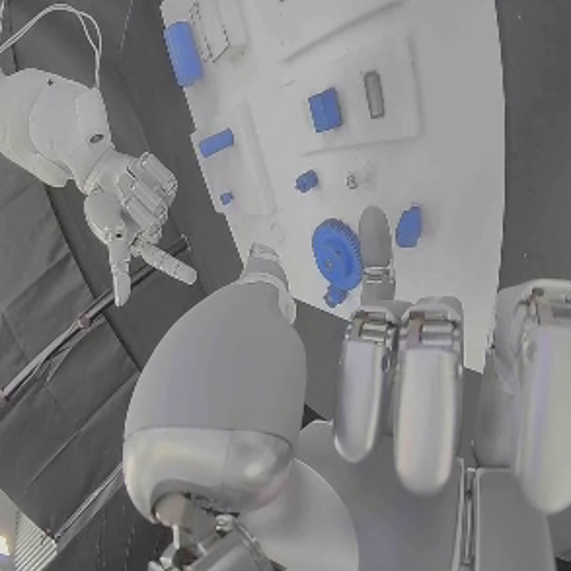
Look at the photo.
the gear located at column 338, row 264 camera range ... 242 mm
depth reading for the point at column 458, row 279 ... 166 mm
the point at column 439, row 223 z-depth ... 159 mm
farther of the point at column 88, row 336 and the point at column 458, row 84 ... the point at column 88, row 336
